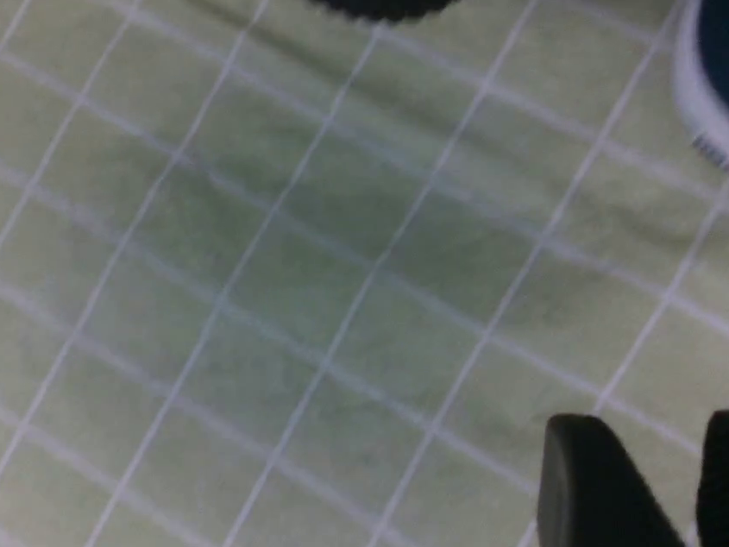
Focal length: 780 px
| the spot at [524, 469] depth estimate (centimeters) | 28.9 |
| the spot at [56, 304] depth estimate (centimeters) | 31.7 |
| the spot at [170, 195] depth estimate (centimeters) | 31.5 |
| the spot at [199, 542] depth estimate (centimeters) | 30.1 |
